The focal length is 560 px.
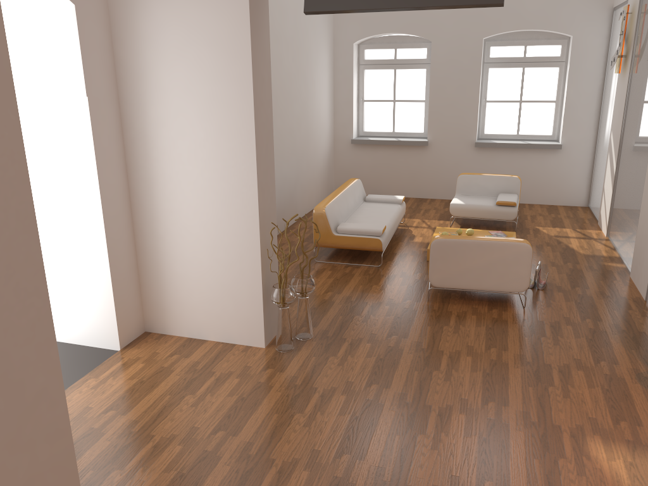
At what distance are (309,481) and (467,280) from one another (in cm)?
277

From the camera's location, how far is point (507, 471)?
3123 mm

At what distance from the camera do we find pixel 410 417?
362cm

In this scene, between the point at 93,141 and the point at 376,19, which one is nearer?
the point at 93,141

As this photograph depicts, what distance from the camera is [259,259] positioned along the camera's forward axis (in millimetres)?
4336

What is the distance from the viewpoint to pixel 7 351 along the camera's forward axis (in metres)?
2.09

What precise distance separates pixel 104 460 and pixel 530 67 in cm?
848

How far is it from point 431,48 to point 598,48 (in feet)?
8.15

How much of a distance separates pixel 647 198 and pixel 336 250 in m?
3.42

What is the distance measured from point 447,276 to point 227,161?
2.36 m

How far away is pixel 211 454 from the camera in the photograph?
10.8ft

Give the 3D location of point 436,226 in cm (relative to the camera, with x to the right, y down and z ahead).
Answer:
(150, -21, 746)

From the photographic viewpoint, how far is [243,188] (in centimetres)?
420

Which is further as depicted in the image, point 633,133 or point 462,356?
point 633,133

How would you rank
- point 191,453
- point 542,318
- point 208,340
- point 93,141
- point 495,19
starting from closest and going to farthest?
point 191,453
point 93,141
point 208,340
point 542,318
point 495,19

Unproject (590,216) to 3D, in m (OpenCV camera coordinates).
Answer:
(4.04, -0.41, 8.53)

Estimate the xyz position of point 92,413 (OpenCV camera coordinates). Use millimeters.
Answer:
(-1530, 1125, 3701)

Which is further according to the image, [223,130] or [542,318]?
[542,318]

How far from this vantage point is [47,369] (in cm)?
228

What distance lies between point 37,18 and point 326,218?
3.46 metres

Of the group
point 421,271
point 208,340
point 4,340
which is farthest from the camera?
point 421,271

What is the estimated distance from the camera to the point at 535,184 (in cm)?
924

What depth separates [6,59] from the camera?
1.98 m
